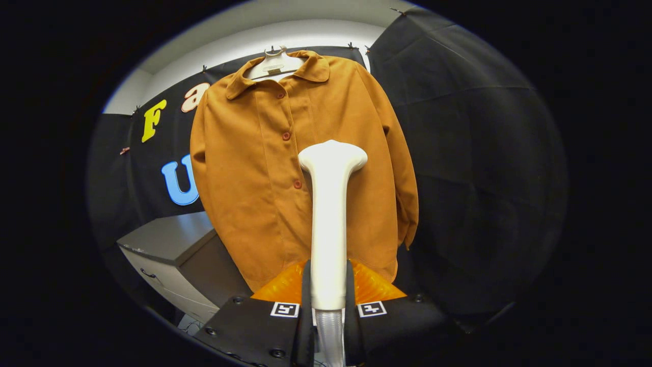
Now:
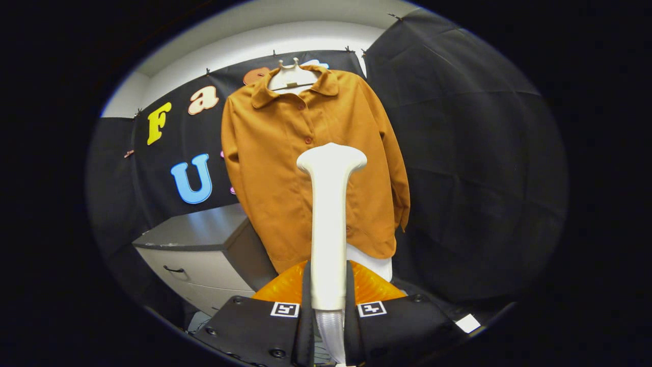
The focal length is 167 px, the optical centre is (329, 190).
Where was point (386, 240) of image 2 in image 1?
[386, 266]
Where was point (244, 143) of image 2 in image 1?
[212, 140]
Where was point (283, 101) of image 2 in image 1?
[260, 89]
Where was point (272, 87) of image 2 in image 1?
[252, 76]
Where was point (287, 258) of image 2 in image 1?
[260, 279]
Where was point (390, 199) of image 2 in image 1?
[394, 213]
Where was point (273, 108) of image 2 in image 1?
[248, 98]
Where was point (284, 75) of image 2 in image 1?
[268, 62]
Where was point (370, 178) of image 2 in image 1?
[368, 188]
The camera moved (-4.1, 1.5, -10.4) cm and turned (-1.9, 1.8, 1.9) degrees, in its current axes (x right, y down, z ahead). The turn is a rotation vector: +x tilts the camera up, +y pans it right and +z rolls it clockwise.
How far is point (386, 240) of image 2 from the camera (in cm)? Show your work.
In image 1: (386, 266)
Lens distortion: too large to triangulate
Estimated depth ≈ 43.9 cm
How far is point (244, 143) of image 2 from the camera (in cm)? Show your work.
In image 1: (212, 140)
Lens distortion: too large to triangulate
Estimated depth ≈ 36.2 cm
